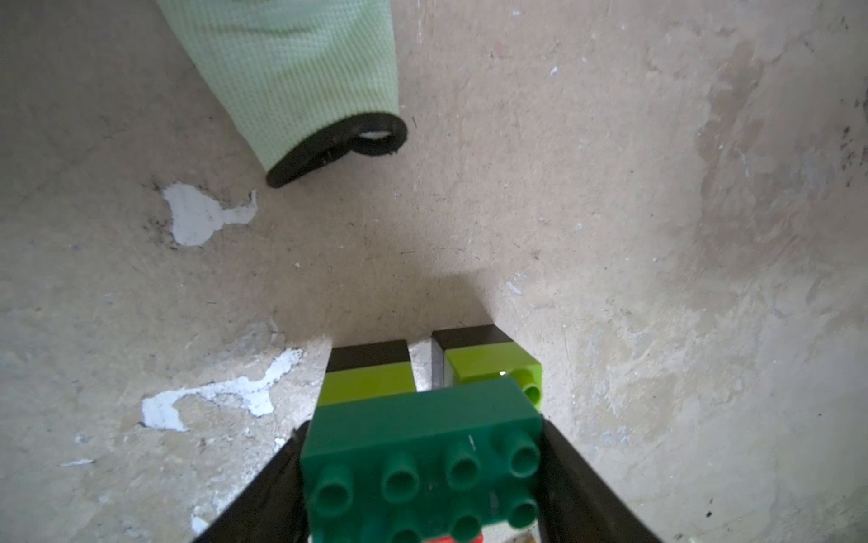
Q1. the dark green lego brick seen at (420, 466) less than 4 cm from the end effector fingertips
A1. yes

